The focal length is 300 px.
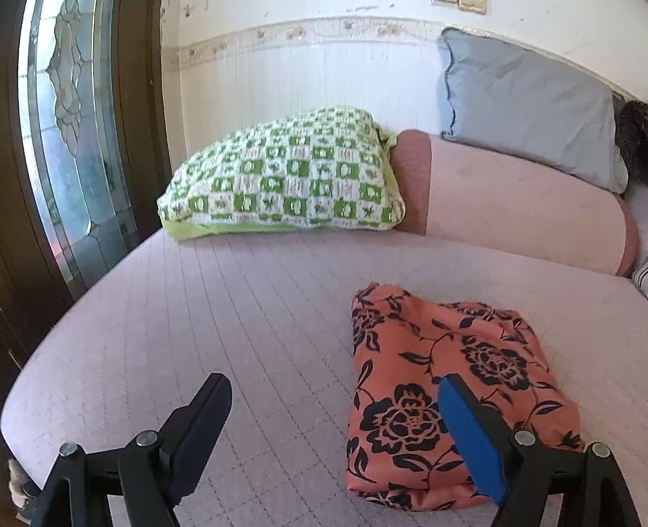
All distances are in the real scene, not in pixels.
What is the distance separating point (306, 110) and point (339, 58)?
21.2 cm

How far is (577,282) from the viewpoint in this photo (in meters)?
0.508

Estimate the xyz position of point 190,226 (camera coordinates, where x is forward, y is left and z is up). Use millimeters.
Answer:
(581, 278, 82)

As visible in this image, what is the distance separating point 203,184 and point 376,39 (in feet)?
2.241

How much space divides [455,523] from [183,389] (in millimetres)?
329

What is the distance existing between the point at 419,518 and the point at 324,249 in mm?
477

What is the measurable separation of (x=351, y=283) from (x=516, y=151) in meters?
0.606

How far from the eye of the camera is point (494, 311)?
344mm

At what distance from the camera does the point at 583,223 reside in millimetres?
562

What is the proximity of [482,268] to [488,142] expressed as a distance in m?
0.384

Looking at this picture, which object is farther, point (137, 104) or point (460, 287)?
point (137, 104)

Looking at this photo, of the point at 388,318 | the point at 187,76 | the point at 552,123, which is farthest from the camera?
the point at 187,76

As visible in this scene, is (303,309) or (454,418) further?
(303,309)

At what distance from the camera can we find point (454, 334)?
1.033 feet

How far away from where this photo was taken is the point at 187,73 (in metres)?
0.917

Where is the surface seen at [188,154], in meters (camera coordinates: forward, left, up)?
(1.103, 0.558, 0.465)

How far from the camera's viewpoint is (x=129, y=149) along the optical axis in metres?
0.820

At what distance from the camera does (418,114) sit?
81.7cm

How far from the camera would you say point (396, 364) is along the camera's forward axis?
26.6 cm

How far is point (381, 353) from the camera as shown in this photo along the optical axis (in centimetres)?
28.1

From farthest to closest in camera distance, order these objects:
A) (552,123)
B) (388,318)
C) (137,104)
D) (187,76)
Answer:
(187,76)
(137,104)
(552,123)
(388,318)

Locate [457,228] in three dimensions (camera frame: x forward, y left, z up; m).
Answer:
(0.655, -0.312, 0.087)

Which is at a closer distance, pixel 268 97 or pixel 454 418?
pixel 454 418
